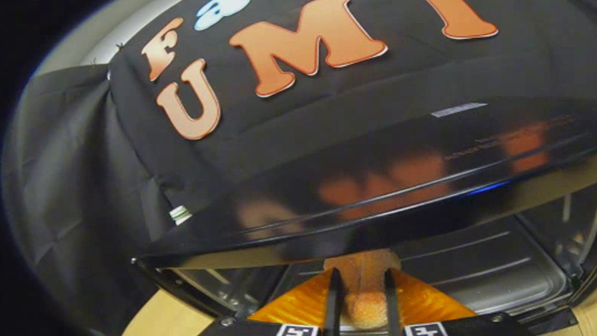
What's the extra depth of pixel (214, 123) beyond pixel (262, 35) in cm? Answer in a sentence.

From the viewpoint, pixel (214, 123) is farther than pixel (262, 35) by approximately 17.1 centimetres.

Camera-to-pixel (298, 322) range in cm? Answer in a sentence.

Measured from the camera, pixel (298, 322) is 8.1 centimetres away.

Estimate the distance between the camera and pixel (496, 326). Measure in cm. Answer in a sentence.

From the lens, pixel (496, 326) is about 4.5 centimetres away.

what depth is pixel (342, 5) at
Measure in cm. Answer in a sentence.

The z-distance from the camera to pixel (342, 5) is 51.6 centimetres.

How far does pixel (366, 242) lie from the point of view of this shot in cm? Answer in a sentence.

In this image, the depth of pixel (366, 242) is roughly 7.2 centimetres.

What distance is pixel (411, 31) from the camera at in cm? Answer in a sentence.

The distance between the camera and pixel (411, 31) comes out to 48.5 centimetres.

